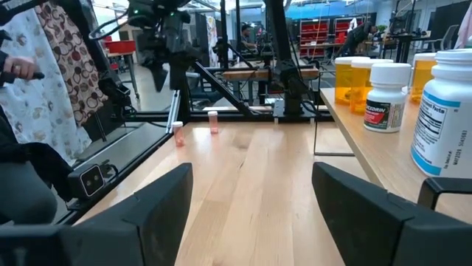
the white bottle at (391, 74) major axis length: 0.07 m
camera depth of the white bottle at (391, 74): 0.23 m
